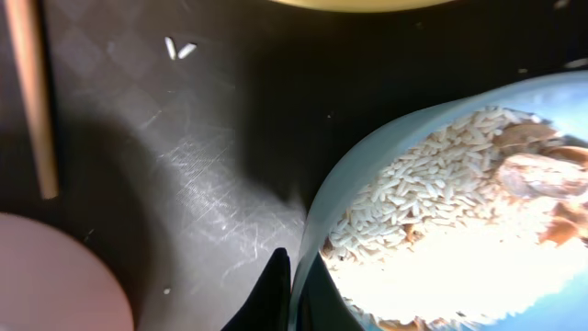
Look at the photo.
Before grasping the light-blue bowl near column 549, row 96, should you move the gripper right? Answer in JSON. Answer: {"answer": true}
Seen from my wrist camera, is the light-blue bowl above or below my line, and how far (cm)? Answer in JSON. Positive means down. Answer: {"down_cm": -5.1}
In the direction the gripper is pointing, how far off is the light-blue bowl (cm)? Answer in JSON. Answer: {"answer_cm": 2.6}
